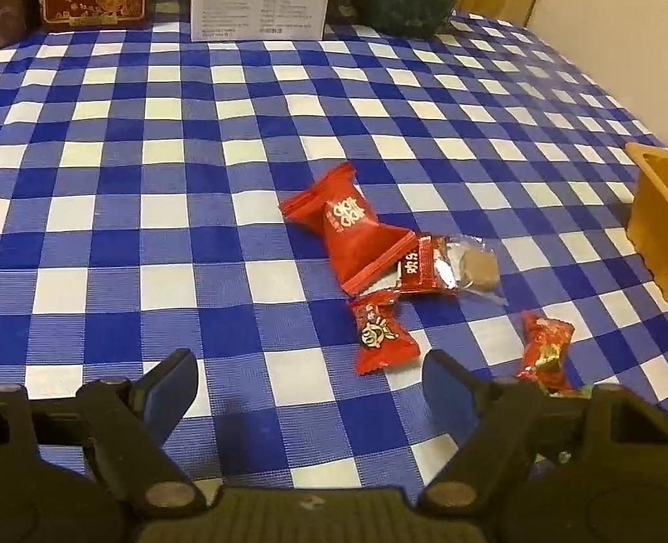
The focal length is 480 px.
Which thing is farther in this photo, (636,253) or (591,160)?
(591,160)

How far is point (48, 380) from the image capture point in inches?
6.98

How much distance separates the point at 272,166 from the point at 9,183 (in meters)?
0.17

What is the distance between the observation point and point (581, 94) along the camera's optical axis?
0.51 meters

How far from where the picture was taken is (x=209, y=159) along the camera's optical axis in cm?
29.6

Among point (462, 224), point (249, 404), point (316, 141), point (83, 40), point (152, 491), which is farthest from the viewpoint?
point (83, 40)

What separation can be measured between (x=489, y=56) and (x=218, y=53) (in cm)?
32.5

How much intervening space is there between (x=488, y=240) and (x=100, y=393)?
10.08 inches

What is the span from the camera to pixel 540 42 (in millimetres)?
616

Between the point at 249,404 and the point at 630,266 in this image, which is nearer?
the point at 249,404

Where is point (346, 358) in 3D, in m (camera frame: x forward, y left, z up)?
(0.223, -0.006, -0.040)

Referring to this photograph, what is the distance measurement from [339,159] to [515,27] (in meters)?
0.51

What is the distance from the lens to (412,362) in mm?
227

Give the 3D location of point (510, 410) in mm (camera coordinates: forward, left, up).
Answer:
(88, -35, -28)

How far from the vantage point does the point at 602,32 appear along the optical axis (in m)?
0.53

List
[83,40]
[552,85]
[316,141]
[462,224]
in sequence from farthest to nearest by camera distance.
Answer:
1. [552,85]
2. [83,40]
3. [316,141]
4. [462,224]

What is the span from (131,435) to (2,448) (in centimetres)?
2.4

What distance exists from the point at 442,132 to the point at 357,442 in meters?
0.27

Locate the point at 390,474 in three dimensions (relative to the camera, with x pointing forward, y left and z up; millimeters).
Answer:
(189, -24, -85)

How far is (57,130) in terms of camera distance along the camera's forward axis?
11.09 inches

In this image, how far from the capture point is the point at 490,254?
27.1cm

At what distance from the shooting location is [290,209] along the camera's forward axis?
0.26 meters

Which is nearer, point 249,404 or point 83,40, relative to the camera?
point 249,404
